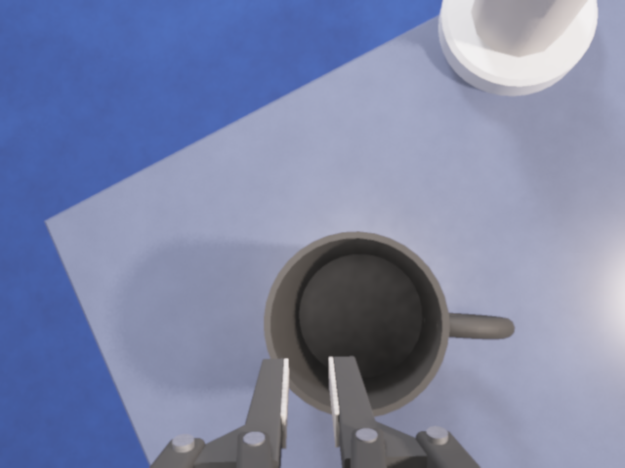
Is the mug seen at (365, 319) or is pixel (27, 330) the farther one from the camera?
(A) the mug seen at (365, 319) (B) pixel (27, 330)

(B) pixel (27, 330)

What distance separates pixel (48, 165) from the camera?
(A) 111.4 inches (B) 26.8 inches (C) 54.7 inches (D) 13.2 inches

(C) 54.7 inches

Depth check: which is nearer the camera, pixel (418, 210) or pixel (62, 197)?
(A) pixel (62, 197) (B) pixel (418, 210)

(B) pixel (418, 210)

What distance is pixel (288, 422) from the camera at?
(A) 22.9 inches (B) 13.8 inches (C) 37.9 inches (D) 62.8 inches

(B) 13.8 inches

